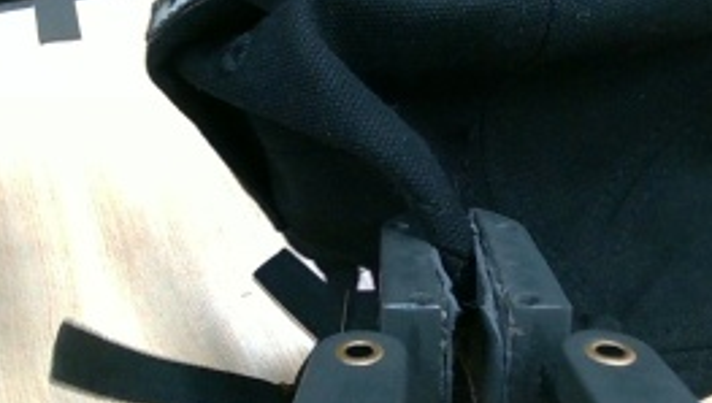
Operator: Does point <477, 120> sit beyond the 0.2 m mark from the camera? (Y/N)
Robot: N
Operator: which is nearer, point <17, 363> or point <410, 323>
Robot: Point <410, 323>
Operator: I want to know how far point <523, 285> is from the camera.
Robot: Around 0.079 m
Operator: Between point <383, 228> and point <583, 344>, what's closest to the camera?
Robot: Point <583, 344>
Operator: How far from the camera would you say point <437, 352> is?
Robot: Around 0.077 m
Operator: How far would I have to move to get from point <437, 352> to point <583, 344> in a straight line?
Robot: Around 0.019 m
